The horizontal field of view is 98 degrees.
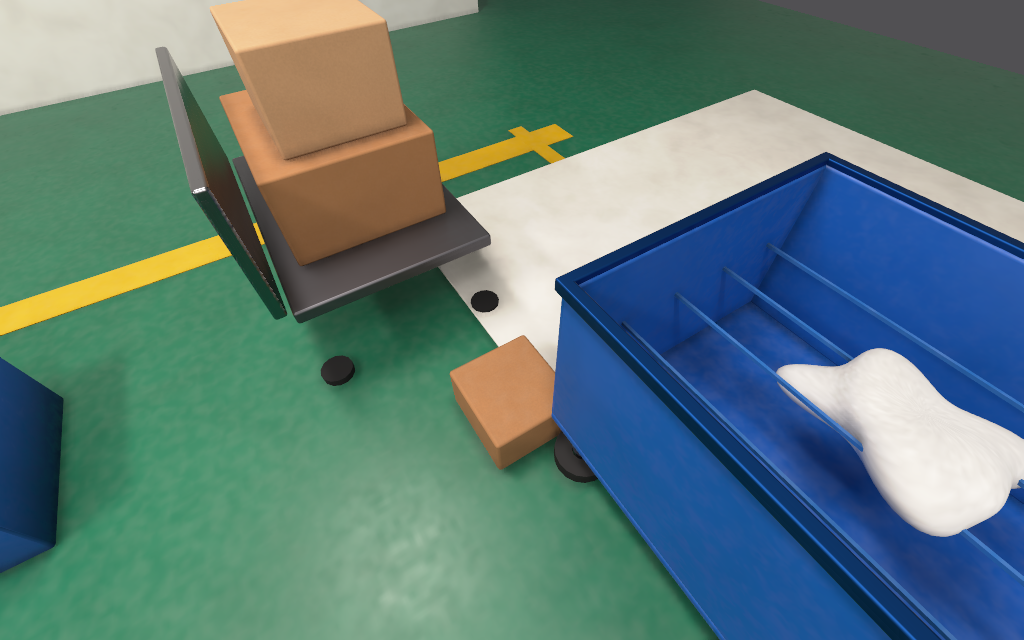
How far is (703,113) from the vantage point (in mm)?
2946

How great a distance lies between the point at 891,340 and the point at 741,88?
2745 millimetres

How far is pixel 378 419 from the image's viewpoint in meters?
1.56

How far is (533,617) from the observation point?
1174mm

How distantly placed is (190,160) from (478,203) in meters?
1.42

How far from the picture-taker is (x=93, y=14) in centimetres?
315.5

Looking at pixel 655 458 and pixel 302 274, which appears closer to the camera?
pixel 655 458

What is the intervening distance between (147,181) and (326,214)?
2.01 m

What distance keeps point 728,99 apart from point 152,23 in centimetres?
426.5

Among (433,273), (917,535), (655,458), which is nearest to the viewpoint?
(655,458)

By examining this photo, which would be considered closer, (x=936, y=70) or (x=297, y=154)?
(x=297, y=154)

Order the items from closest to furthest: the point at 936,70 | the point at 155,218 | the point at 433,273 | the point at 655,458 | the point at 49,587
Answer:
the point at 655,458 → the point at 49,587 → the point at 433,273 → the point at 155,218 → the point at 936,70

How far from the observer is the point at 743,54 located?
142.93 inches

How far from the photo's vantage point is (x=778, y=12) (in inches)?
168.81

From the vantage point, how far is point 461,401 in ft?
4.90

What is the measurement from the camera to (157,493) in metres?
1.41

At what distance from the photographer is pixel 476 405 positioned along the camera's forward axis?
138.5 cm

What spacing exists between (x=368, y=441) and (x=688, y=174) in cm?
214.8

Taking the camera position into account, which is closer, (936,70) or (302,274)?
(302,274)

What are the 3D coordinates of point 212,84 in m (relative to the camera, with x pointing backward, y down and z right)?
(-3.501, -1.855, -2.359)

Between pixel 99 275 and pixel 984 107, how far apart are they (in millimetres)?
5266

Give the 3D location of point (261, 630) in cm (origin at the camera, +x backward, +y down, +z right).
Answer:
(-117.0, 81.8, -66.0)

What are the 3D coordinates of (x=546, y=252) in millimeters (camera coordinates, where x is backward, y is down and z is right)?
(-2086, -317, 162)
